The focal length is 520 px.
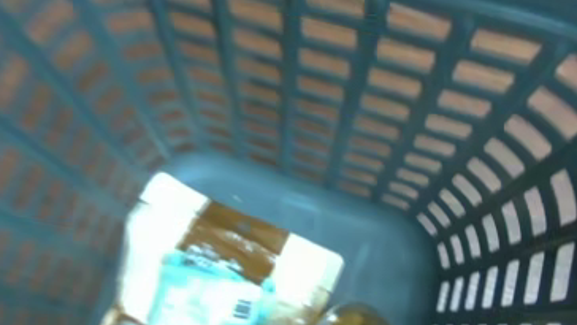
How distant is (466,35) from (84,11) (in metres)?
0.18

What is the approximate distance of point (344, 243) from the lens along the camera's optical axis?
39.1 centimetres

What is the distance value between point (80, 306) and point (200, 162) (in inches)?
5.45

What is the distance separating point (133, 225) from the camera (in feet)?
1.24

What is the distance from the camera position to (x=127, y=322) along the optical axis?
0.34m

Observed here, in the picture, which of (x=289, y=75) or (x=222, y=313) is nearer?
(x=289, y=75)

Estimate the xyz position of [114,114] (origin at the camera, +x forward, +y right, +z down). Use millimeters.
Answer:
(320, -108, -29)

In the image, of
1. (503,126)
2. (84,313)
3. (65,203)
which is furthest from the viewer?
(84,313)

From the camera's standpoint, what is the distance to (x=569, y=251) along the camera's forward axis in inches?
8.79

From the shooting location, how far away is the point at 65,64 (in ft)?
0.88

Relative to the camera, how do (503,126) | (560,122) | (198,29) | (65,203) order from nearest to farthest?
1. (560,122)
2. (503,126)
3. (198,29)
4. (65,203)

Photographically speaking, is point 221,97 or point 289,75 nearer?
point 289,75

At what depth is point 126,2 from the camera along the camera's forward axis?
259 millimetres

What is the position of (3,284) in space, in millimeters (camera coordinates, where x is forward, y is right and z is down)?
(284, -162, 69)

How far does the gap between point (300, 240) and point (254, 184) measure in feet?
0.19

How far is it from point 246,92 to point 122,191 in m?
0.13

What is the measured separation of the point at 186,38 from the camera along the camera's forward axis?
0.28 metres

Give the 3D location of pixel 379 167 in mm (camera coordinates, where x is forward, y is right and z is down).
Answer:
(335, 59, 3)

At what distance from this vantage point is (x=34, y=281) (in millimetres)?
311

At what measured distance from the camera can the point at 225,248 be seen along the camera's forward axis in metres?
0.38

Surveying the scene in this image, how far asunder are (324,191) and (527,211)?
165 mm

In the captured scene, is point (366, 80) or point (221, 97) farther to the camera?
point (221, 97)

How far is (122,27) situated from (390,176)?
18.6 centimetres
